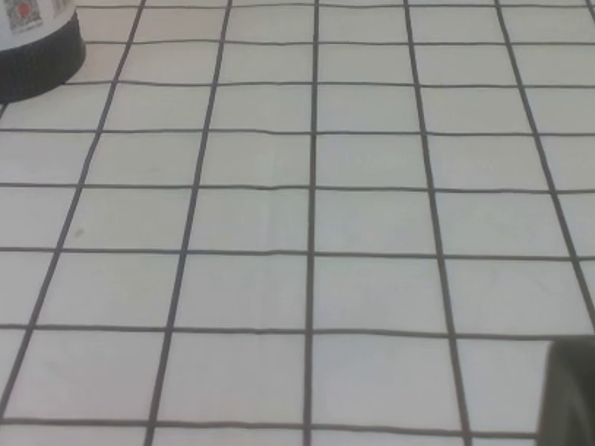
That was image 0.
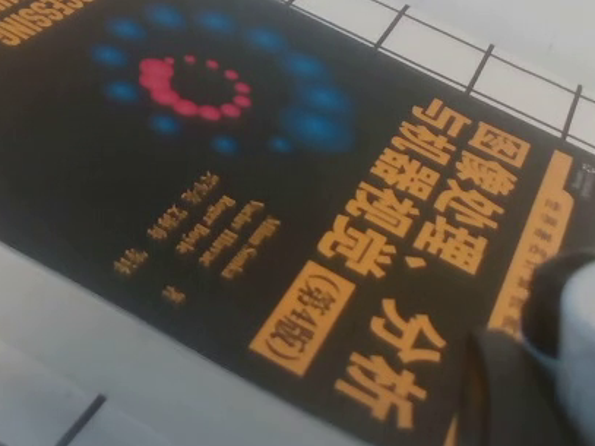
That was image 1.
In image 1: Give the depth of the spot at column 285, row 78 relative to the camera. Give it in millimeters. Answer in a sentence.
The z-distance from the camera to the spot at column 285, row 78 is 316 mm.

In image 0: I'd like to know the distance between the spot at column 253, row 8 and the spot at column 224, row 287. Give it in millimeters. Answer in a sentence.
The direct distance between the spot at column 253, row 8 and the spot at column 224, row 287 works out to 214 mm.

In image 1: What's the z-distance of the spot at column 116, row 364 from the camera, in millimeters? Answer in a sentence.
From where the picture was taken, the spot at column 116, row 364 is about 224 mm away.

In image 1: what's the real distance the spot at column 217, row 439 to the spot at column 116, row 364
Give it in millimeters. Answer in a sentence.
In the real scene, the spot at column 217, row 439 and the spot at column 116, row 364 are separated by 32 mm, point to point.

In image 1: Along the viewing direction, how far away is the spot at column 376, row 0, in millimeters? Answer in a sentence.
The range from the camera to the spot at column 376, row 0 is 462 mm.

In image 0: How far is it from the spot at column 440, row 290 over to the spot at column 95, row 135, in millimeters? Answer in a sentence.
Going straight from the spot at column 440, row 290 to the spot at column 95, row 135 covers 171 mm.

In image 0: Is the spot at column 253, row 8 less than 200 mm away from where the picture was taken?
No.

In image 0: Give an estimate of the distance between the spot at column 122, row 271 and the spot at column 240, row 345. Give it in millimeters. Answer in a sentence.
The vector from the spot at column 122, row 271 to the spot at column 240, row 345 has a length of 58 mm.

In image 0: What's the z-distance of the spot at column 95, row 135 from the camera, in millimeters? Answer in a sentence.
Along the camera's viewing axis, the spot at column 95, row 135 is 391 mm out.

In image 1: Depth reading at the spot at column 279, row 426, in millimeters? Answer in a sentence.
Relative to the camera, the spot at column 279, row 426 sits at a depth of 210 mm.

